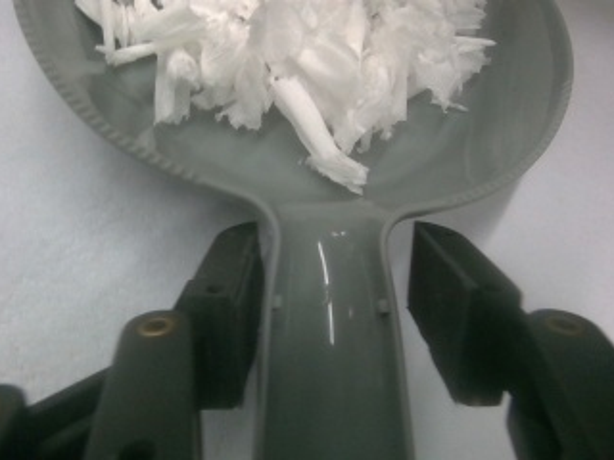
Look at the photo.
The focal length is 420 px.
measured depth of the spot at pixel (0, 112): 0.13 metres
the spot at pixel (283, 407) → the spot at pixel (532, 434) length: 0.04 metres
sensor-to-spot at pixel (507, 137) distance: 0.13 metres
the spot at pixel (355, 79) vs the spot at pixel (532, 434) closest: the spot at pixel (532, 434)
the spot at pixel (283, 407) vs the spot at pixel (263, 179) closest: the spot at pixel (283, 407)
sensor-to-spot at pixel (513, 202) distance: 0.15 metres
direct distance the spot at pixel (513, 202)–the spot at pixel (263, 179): 0.09 metres
